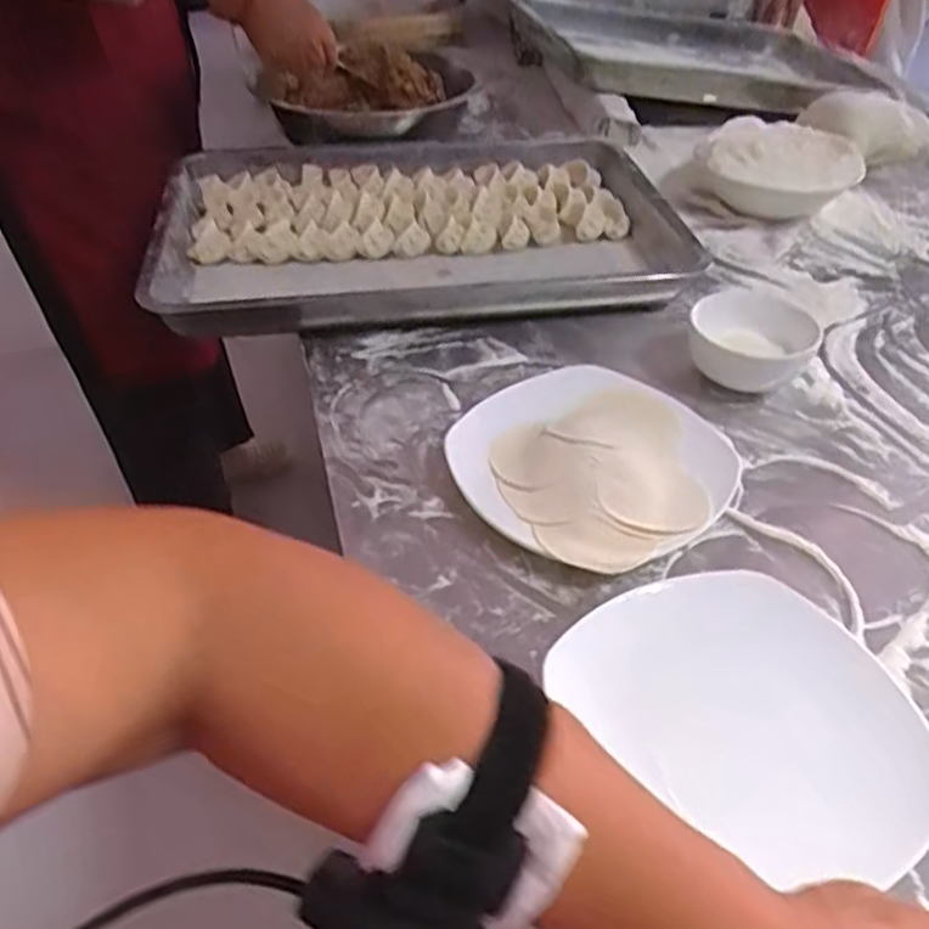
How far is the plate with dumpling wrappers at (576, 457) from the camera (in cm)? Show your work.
Endpoints: (447, 466), (742, 466)
Physical size ≈ 20.7 cm
Size in the image = 742 - 447 = 295 px
Focal length ≈ 820 px
Depth = focal length × physical size / size in the image = 820 × 20.7 / 295 = 57.5 cm
